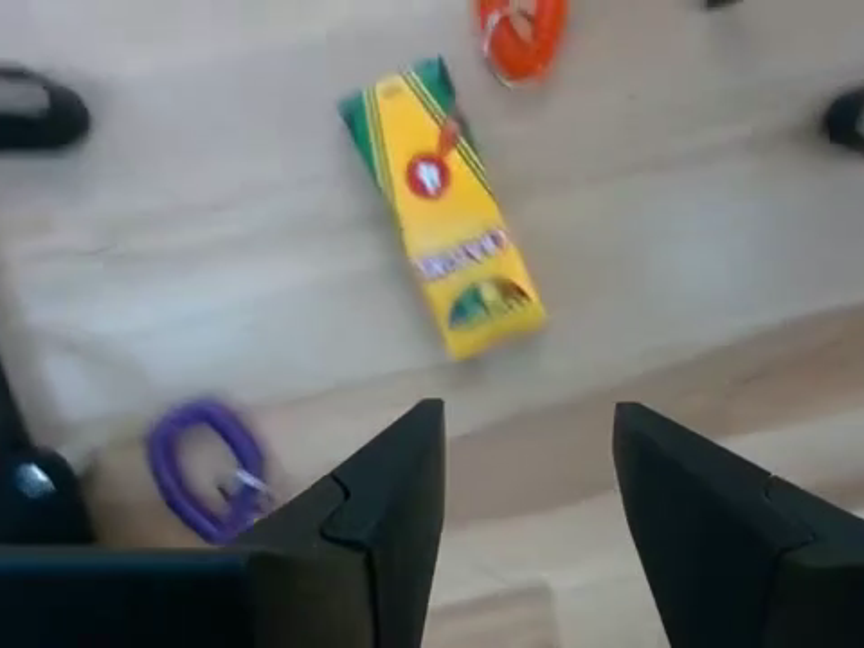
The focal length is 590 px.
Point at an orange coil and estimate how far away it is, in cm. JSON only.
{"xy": [519, 56], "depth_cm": 19.9}
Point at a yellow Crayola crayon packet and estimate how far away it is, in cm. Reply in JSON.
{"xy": [407, 126], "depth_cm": 19.4}
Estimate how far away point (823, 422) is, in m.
0.24
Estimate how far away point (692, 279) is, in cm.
22.3
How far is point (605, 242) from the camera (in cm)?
21.9
